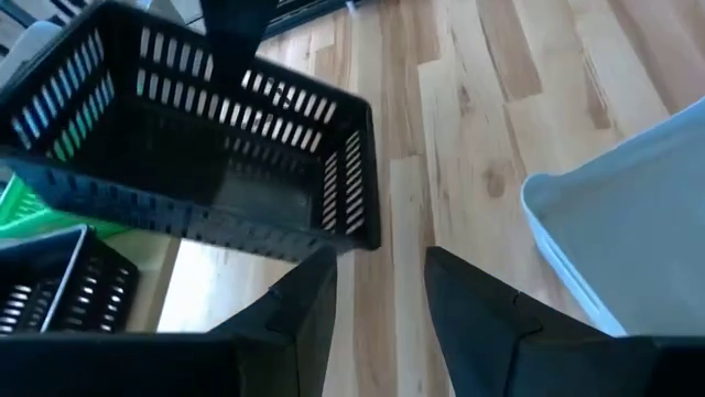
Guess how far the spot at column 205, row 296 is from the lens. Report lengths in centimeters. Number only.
45
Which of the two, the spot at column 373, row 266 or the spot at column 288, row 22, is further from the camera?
spot at column 288, row 22
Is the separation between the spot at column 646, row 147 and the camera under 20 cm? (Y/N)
N
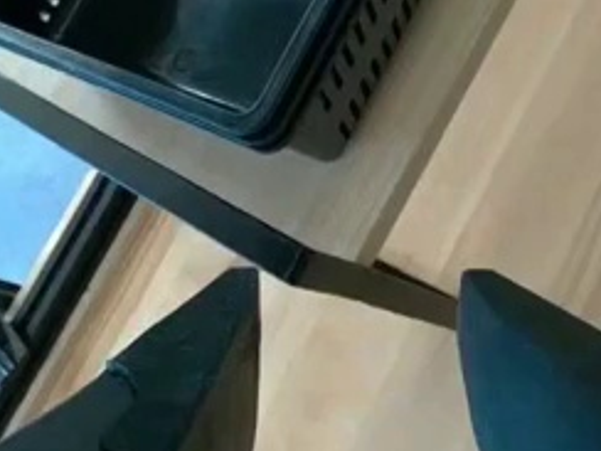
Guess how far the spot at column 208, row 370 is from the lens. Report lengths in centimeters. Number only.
7
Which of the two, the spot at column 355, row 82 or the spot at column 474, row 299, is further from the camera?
spot at column 355, row 82
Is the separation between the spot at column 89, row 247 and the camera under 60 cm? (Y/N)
Y
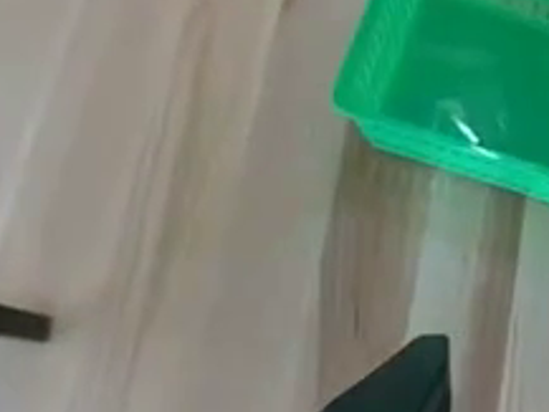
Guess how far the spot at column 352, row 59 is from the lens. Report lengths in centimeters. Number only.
34
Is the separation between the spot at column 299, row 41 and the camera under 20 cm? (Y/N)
N
